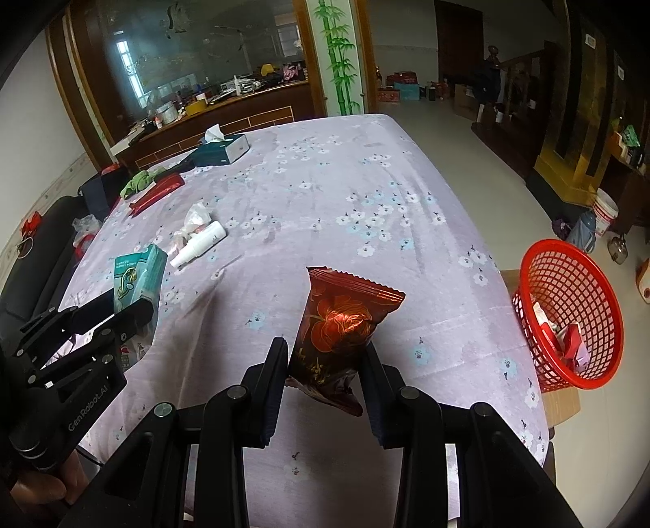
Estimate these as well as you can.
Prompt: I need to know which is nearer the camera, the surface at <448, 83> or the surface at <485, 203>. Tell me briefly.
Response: The surface at <485, 203>.

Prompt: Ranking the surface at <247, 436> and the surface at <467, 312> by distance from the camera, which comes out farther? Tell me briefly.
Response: The surface at <467, 312> is deeper.

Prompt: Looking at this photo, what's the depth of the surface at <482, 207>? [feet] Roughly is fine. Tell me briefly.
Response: I'd estimate 5 ft.

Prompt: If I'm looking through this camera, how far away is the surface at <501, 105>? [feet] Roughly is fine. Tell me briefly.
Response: The depth is 6 ft.

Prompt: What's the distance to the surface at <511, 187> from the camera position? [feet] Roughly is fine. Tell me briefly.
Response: Its depth is about 5 ft.

